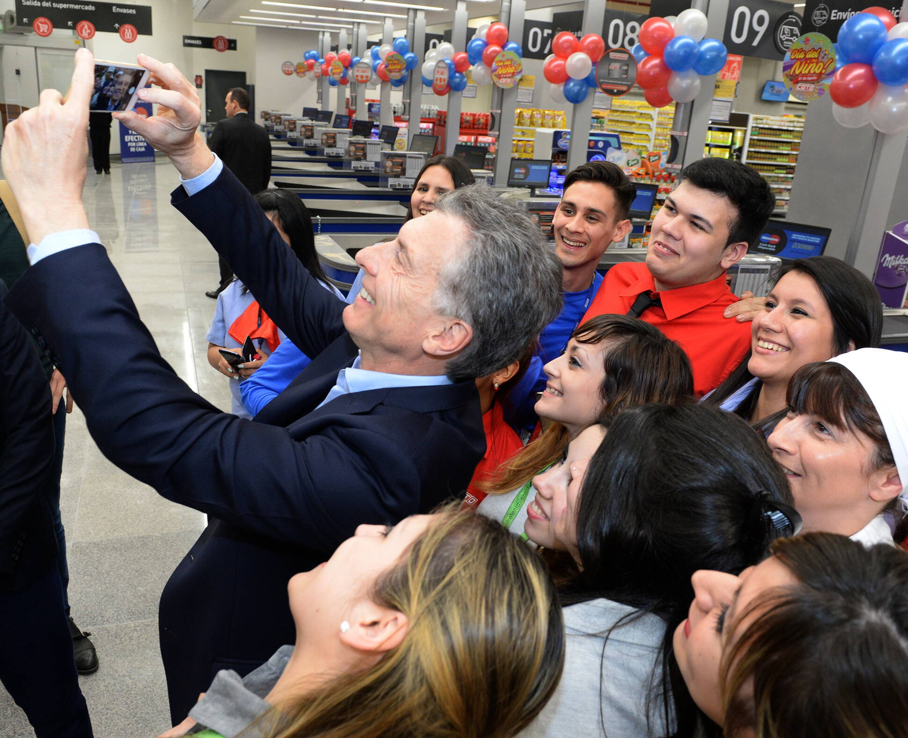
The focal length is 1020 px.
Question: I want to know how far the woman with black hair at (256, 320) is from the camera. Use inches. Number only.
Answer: 104

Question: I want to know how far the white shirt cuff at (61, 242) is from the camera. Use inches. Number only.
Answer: 54

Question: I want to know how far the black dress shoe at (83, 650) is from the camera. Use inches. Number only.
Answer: 94

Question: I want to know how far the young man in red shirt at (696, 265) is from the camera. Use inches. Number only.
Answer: 91

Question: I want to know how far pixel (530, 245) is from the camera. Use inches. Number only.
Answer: 62

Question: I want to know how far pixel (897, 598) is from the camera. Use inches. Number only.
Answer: 49

